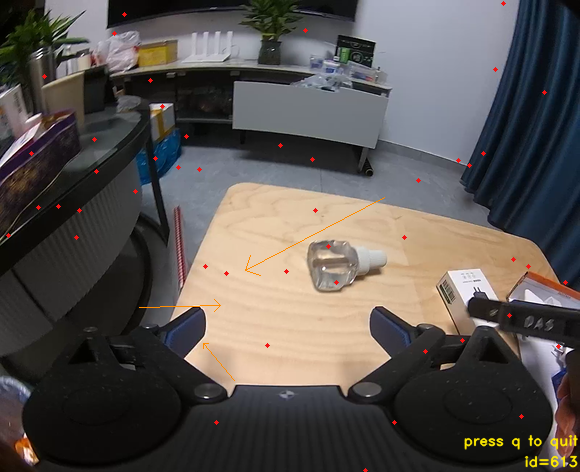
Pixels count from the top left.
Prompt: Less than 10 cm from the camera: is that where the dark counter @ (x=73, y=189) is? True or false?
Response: false

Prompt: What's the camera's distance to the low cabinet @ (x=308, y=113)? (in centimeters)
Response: 98.4 cm

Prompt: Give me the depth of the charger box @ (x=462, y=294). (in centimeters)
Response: 23.0 cm

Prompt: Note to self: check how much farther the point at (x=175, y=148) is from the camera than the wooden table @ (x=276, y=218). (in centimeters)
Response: 81.6 cm

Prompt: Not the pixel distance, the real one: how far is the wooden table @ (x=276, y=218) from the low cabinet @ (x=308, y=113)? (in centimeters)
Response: 83.7 cm

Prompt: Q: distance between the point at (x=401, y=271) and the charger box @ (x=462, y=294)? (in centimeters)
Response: 7.7 cm

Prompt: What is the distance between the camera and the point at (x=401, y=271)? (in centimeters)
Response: 28.6 cm

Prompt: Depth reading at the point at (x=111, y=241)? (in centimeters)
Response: 40.6 cm

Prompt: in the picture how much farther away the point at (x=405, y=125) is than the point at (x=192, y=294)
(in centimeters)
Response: 120.2 cm

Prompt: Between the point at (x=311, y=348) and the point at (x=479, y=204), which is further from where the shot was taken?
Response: the point at (x=479, y=204)

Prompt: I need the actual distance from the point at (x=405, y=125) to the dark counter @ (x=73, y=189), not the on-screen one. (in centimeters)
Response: 168.8 cm

